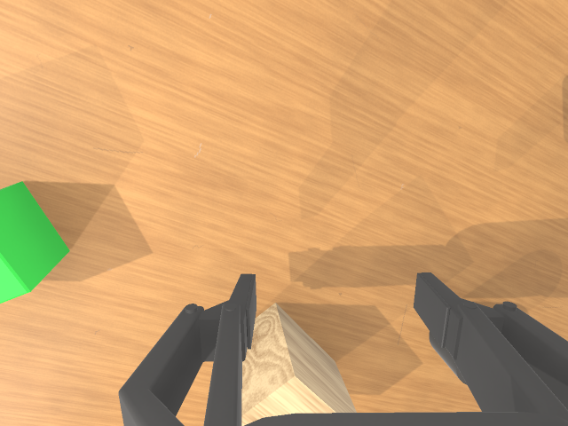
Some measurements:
fingertip centering move for the spot at pixel column 338, row 36: 1 mm to the right; 118 mm up
the spot at pixel column 57, row 2 approach depth from the jaw tips: 6 mm
the block at column 288, row 372 lateral side vs the fingertips: left
the spot at pixel column 338, row 36 approach depth from the jaw tips: 27 mm
